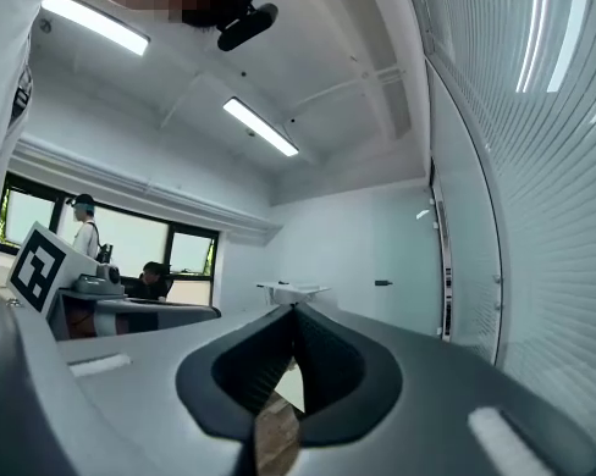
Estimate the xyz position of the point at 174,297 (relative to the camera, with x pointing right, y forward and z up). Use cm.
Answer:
(-209.6, 280.2, -105.7)

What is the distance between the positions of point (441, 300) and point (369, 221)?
151.8 centimetres

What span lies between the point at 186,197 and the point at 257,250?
202.7cm

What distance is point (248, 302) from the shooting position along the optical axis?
12.186 ft

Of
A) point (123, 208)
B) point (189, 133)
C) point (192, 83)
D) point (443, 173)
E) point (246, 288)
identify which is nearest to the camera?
point (443, 173)

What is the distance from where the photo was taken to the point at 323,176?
138.65 inches

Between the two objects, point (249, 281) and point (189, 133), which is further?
point (249, 281)

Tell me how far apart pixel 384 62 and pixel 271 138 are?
1.67 metres

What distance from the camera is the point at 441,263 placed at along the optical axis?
2.10 m

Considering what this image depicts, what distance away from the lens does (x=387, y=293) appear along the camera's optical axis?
8.003 ft

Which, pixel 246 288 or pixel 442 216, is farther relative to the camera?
pixel 246 288

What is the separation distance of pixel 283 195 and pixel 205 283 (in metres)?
2.43

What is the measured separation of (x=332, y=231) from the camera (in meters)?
3.16

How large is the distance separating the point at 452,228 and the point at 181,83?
3433 mm

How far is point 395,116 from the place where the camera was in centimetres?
237.6

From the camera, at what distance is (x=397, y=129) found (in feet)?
8.66

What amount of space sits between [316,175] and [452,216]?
277.7cm

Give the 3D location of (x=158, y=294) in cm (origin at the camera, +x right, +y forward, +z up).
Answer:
(-161.1, 184.6, -70.0)

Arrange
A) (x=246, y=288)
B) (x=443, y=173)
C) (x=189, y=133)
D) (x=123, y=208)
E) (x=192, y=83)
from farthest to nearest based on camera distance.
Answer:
(x=246, y=288) → (x=189, y=133) → (x=123, y=208) → (x=192, y=83) → (x=443, y=173)

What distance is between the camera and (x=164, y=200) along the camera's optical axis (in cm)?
229.3

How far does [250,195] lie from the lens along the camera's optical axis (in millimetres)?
3682

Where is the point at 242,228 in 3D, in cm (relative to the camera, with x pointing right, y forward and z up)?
(-112.3, 366.2, 17.4)
